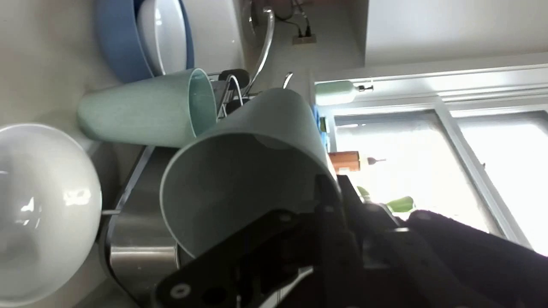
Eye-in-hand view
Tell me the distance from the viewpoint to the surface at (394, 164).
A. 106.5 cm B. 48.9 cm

A

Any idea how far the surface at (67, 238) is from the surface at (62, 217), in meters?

0.019 m

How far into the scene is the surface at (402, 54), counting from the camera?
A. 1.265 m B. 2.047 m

A

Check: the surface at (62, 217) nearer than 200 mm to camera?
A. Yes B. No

B

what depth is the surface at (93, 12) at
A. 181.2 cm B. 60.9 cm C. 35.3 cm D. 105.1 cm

C

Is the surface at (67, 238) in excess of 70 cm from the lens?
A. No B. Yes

A

